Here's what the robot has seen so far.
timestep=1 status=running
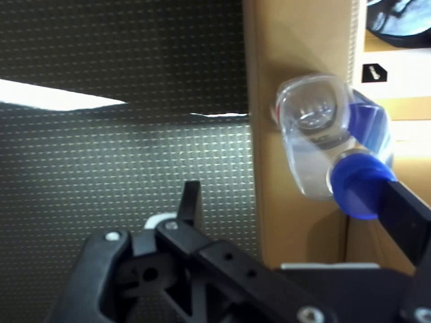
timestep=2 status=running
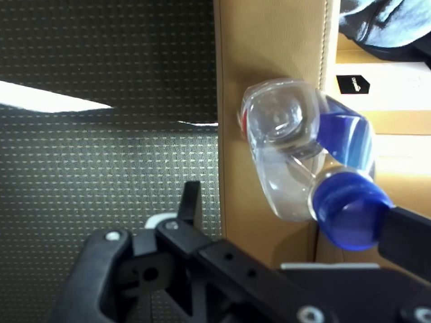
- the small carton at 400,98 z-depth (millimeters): 388
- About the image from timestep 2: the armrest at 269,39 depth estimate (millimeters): 276
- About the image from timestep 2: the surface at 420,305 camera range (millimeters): 71
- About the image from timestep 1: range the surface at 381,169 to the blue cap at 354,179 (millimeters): 14
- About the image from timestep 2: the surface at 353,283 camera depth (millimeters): 90
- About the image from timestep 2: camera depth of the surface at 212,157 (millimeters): 1032
